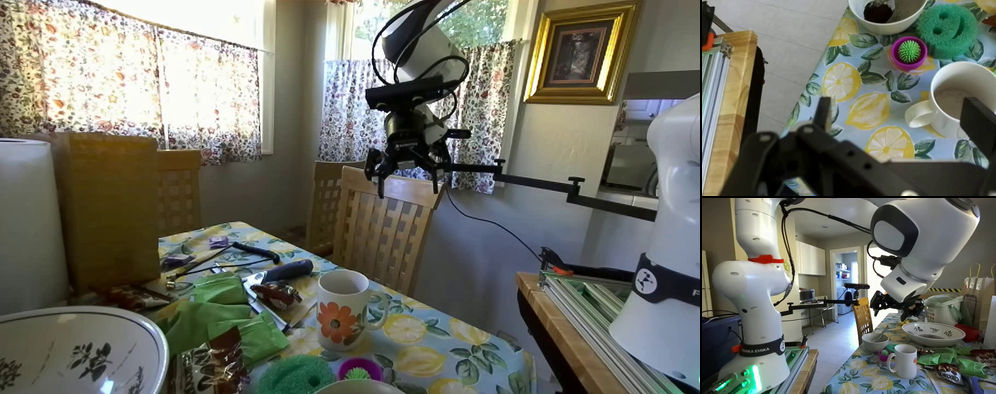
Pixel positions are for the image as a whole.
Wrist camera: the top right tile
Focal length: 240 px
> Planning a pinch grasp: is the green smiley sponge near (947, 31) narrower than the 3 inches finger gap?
No
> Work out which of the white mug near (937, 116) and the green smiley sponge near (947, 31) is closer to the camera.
The white mug
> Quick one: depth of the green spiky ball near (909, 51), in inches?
Approx. 16.3 inches
